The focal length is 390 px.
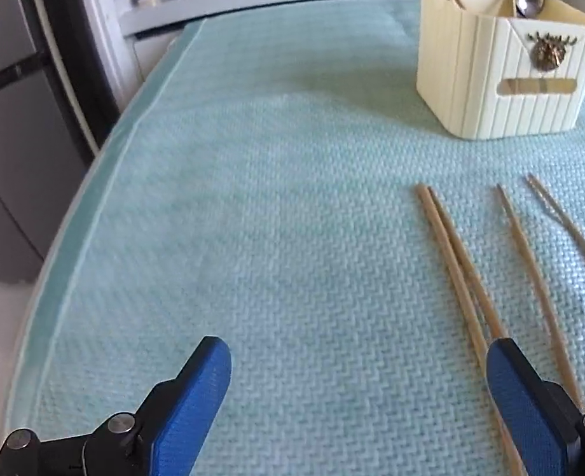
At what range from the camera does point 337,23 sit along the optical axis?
595mm

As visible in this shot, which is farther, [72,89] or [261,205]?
[72,89]

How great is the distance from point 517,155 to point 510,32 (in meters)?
0.114

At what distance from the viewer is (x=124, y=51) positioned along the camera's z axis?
29.55 inches

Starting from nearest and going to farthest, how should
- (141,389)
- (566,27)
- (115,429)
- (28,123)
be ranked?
(115,429) < (141,389) < (566,27) < (28,123)

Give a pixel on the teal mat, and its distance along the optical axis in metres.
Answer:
(245, 225), 0.301 metres

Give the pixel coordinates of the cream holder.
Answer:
(509, 72)

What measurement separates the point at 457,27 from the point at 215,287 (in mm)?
280

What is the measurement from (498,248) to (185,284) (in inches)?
8.77

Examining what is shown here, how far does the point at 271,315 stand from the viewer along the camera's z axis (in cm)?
24.4

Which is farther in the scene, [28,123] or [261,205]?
[28,123]

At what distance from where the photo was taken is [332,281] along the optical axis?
0.254m

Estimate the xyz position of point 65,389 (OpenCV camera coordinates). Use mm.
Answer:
(-160, 100, 223)

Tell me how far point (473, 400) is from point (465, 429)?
0.017 meters

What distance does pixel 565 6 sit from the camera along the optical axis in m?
0.288

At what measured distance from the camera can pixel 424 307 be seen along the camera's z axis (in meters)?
0.230

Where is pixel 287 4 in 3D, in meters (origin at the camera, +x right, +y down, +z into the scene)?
(-0.026, -0.477, 0.707)

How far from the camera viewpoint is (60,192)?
3.242ft

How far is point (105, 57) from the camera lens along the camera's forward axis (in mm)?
716
